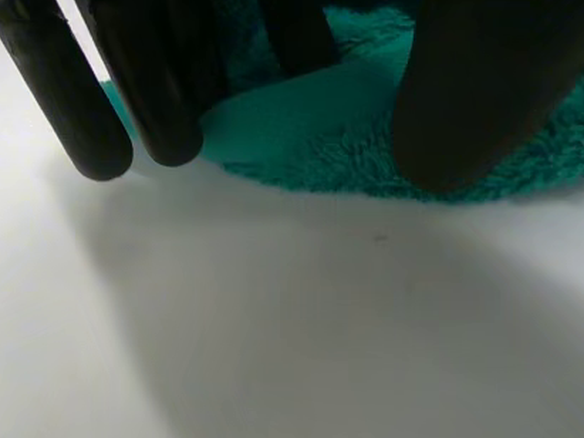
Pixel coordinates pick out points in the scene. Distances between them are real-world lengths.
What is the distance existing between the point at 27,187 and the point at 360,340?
0.21m

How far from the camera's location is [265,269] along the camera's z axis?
23.4 cm

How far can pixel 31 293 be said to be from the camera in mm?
262

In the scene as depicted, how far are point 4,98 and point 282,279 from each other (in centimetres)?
27.3

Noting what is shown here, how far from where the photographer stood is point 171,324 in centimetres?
23.1

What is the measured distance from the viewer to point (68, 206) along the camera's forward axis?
292 millimetres

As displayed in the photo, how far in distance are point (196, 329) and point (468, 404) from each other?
0.10m

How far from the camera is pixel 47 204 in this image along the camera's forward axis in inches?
11.71

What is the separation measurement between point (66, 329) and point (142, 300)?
37mm

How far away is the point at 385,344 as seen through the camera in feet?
0.66

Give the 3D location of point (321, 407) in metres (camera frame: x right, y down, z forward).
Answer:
(0.010, 0.064, 0.194)

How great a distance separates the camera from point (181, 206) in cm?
26.7

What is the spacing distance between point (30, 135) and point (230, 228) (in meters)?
0.17

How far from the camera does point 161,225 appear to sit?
26.4cm

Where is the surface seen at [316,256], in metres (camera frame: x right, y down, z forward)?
(0.009, 0.015, 0.229)

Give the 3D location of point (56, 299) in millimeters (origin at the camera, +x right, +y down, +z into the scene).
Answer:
(-110, 37, 256)

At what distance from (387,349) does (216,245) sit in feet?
0.29

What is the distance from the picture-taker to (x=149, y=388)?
215mm
